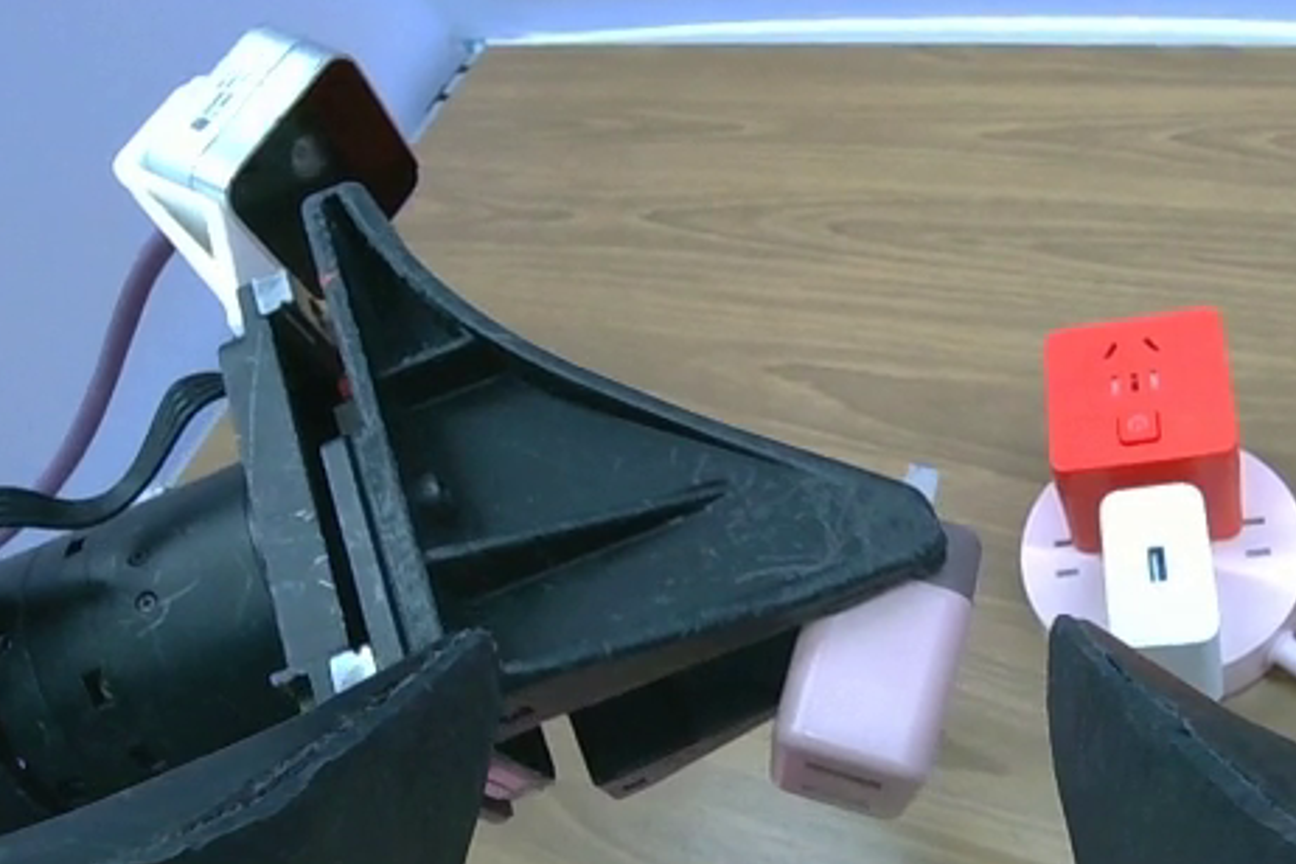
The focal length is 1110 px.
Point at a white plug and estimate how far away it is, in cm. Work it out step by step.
Location: (1159, 587)
Opposite edges: (1107, 595), (1216, 589)
Apparent size = √((1216 - 1107)² + (595 - 589)²) = 109 px
Physical size ≈ 3.2 cm
Depth = focal length × physical size / apparent size = 1110 × 3.2 / 109 = 32.6 cm
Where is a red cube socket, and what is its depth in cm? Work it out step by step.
Location: (1143, 410)
Opposite edges: (1051, 439), (1235, 421)
Apparent size = √((1235 - 1051)² + (439 - 421)²) = 185 px
Physical size ≈ 5.8 cm
Depth = focal length × physical size / apparent size = 1110 × 5.8 / 185 = 34.8 cm
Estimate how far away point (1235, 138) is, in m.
0.520
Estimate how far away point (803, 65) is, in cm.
66.1
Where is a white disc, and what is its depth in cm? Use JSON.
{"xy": [1260, 565], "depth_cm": 38.2}
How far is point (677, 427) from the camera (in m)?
0.185
